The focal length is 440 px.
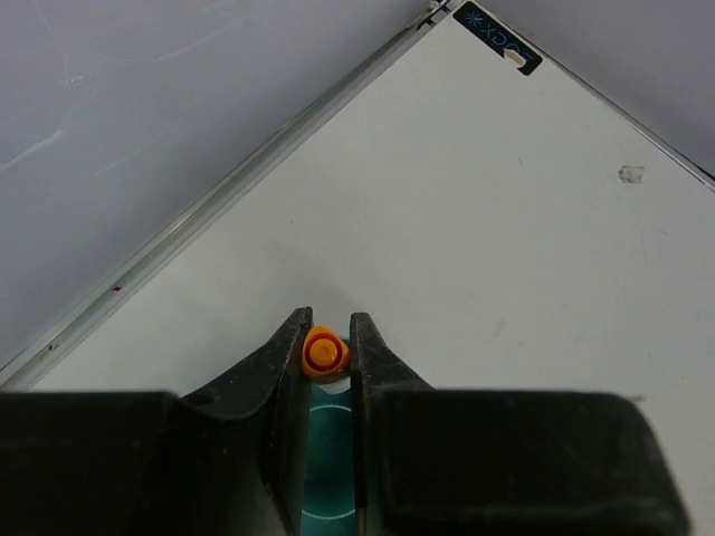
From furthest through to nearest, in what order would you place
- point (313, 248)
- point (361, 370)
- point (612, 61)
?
1. point (612, 61)
2. point (313, 248)
3. point (361, 370)

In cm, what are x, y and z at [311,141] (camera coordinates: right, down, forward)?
(-3.8, -13.0, 43.4)

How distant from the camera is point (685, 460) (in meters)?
0.39

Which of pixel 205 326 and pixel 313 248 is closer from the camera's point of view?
pixel 205 326

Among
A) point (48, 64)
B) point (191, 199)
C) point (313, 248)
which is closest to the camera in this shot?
point (48, 64)

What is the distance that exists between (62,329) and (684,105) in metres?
0.66

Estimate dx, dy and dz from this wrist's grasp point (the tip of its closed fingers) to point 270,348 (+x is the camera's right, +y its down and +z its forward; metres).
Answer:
(-0.014, 0.002, -0.043)

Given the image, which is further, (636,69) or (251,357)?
(636,69)

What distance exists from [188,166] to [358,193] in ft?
0.52

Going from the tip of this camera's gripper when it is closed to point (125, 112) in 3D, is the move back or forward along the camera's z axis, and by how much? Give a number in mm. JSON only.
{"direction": "forward", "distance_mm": 142}

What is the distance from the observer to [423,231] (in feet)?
1.38

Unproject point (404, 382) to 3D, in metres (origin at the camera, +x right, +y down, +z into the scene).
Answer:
(0.011, 0.022, 0.086)

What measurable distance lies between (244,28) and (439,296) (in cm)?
27.2

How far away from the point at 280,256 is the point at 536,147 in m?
0.29

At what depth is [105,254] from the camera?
39.0 centimetres

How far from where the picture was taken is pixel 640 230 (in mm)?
446

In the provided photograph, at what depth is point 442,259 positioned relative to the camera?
1.366 feet

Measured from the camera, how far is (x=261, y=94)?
0.40 meters

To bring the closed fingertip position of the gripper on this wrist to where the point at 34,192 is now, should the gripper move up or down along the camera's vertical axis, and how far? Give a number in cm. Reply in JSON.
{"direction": "up", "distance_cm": 6.8}

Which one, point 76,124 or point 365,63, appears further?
point 365,63

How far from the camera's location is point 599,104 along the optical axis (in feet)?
1.58

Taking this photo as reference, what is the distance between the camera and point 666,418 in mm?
399

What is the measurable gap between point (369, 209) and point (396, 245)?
0.04 m

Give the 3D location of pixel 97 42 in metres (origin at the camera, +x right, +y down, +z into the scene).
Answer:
(-0.140, -0.128, 0.241)

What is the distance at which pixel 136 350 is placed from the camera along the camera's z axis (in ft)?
1.21

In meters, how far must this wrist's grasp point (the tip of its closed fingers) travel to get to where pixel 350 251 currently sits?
0.26

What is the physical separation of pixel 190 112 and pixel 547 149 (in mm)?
354
